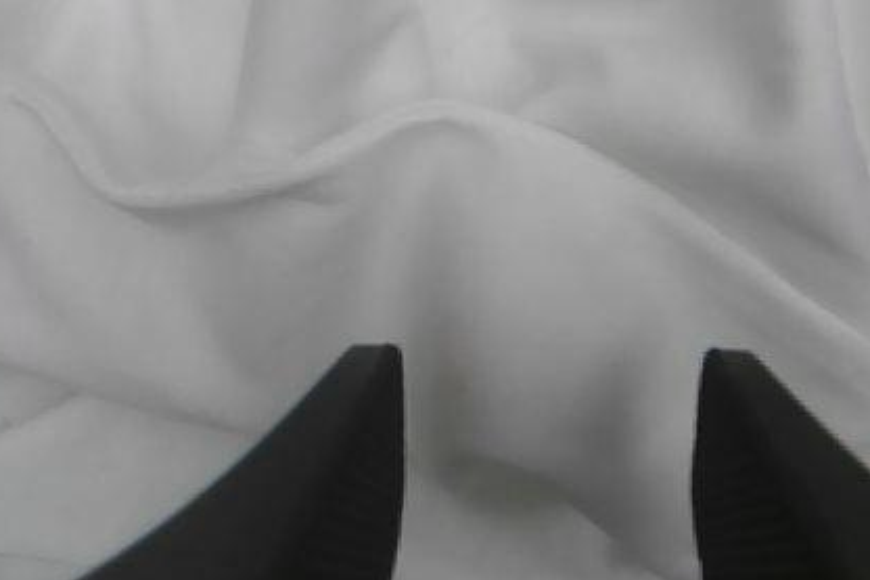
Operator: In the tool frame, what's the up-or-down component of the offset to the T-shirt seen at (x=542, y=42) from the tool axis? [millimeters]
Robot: up by 30
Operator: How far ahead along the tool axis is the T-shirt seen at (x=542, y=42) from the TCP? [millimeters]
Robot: 62
